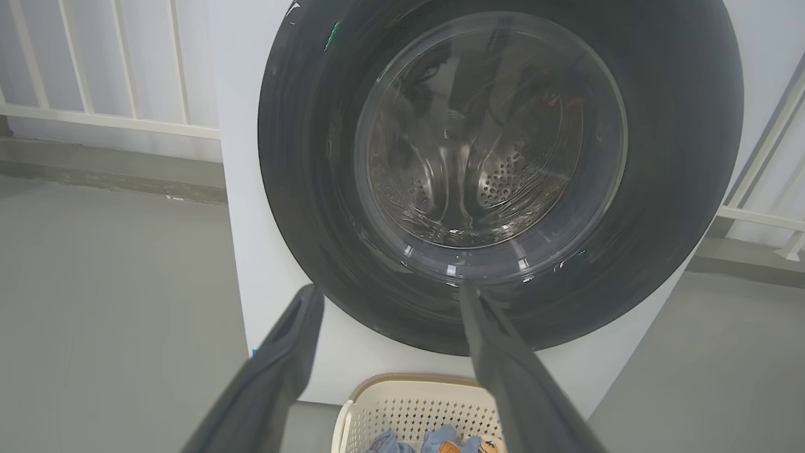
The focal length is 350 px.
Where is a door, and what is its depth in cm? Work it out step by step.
Location: (668, 195)
Edge pixels: (261, 170), (731, 170)
Size in pixels = 731 − 261 = 470 px
Physical size ≈ 46.8 cm
Distance from the camera = focal length × physical size / size in pixels = 350 × 46.8 / 470 = 34.9 cm
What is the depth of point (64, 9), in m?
0.995
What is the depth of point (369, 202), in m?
0.426
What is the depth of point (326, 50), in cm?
31.8
